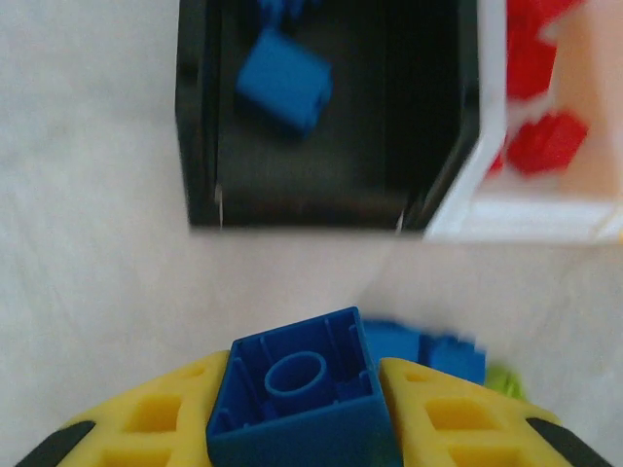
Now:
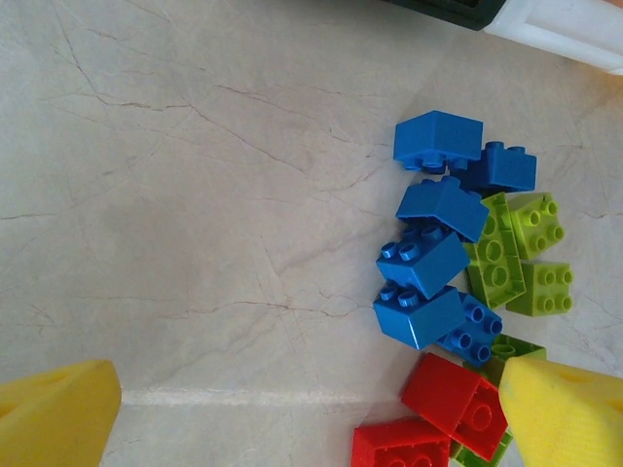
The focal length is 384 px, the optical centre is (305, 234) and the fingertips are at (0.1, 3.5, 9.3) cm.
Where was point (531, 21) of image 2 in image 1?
[471, 224]
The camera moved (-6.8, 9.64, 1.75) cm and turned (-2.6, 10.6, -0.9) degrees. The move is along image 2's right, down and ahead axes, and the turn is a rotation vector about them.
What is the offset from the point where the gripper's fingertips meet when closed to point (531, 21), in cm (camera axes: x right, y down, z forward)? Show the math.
Same point in image 1: (471, 224)
Lens distortion: small
Without the rotation = (471, 224) rotated by (2.6, -10.6, 0.9) degrees = (393, 210)
Parallax in y = 210 − 21 = 189 px
Pixels from centre = 210 − 234 = -24 px
Depth = (focal length × move down − pixels from centre × move ahead) ÷ parallax = (384 × 9.64 − (-24) × 1.75) ÷ 189 = (3701.76 − (-42)) ÷ 189 = 3743.76 ÷ 189 = 19.8 cm
Right of the camera ≈ 11.8 cm
Down from the camera ≈ -11.2 cm
Offset = (right, down, depth) − fingertips = (11.8, -11.2, 19.8) − (0.1, 3.5, 9.3) = (11.7, -14.7, 10.5) cm
Is that point where the fingertips would close? no
